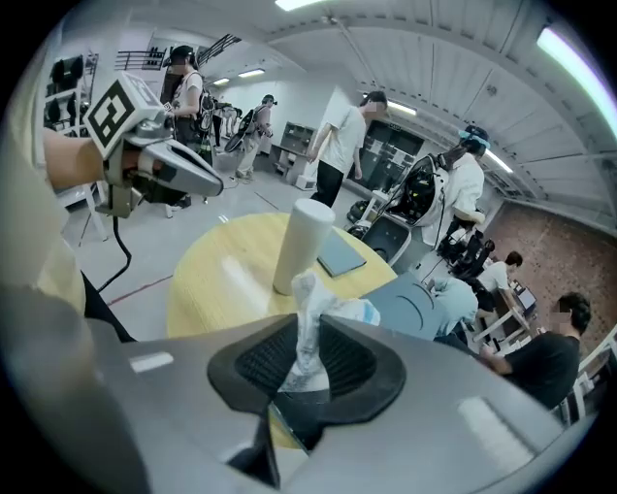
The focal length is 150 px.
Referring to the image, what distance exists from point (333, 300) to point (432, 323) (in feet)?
0.970

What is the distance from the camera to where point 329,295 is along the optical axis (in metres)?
0.112

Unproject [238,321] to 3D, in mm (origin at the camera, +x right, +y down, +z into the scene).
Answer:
(-113, 121, 209)

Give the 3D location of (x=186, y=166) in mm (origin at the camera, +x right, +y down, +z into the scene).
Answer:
(-140, -91, 127)

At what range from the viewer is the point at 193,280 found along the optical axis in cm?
22.8

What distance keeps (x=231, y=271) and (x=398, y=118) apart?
522.6 centimetres

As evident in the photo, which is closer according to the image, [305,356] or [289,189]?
[305,356]

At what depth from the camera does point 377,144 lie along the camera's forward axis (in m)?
3.845

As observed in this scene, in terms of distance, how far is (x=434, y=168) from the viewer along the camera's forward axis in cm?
59.4

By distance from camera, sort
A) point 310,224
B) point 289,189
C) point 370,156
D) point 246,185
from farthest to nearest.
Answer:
point 370,156 > point 289,189 > point 246,185 > point 310,224

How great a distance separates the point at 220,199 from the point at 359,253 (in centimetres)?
208.8

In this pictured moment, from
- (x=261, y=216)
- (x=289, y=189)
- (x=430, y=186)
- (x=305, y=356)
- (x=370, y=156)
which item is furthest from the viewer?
(x=370, y=156)

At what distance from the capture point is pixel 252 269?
29.8 cm

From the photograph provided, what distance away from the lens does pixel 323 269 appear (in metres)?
0.368

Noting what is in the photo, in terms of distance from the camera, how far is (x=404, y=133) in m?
3.283

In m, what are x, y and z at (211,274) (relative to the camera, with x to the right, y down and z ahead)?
(-0.189, 0.053, 0.253)

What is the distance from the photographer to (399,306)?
9.82 inches

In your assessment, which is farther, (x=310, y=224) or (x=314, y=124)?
(x=314, y=124)

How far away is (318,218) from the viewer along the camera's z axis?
0.591 feet

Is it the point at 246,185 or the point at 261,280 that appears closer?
the point at 261,280

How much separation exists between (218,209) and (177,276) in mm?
1789

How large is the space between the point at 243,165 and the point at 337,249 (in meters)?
2.944

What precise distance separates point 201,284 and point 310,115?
12.164 ft
